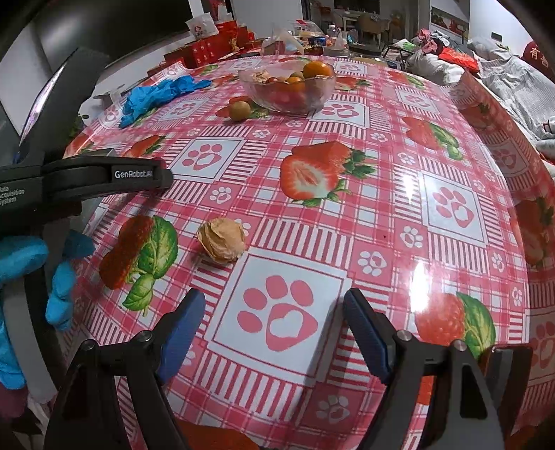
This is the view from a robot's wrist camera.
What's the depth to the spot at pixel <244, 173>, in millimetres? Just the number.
190
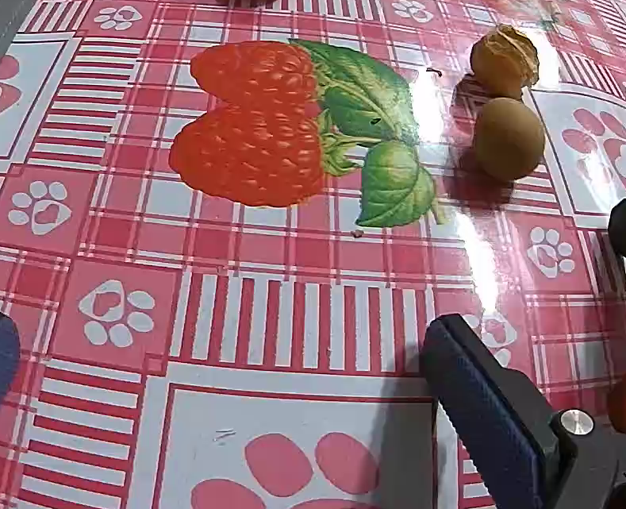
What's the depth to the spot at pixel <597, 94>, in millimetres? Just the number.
195
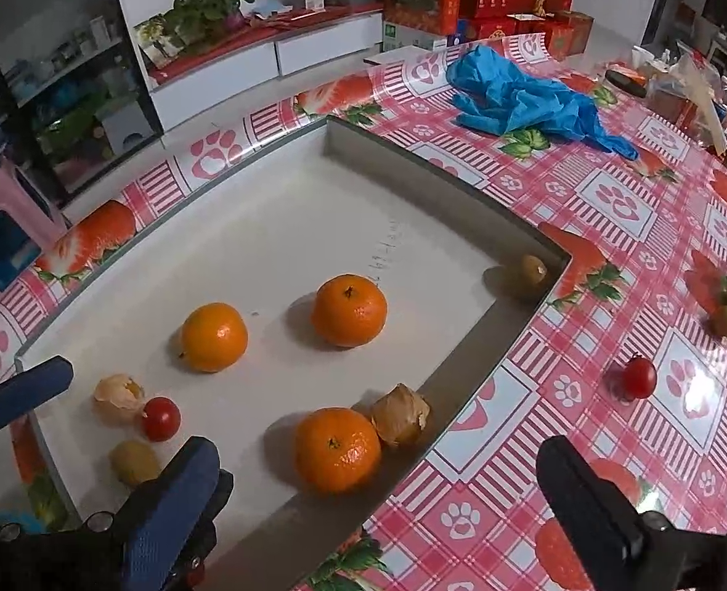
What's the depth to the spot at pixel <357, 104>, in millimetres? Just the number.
328
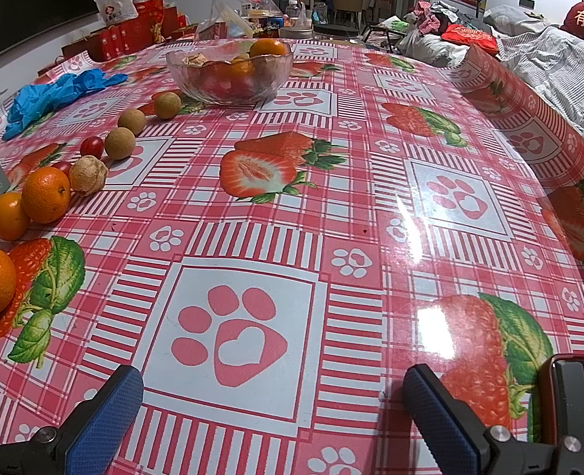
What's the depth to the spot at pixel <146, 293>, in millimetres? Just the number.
130
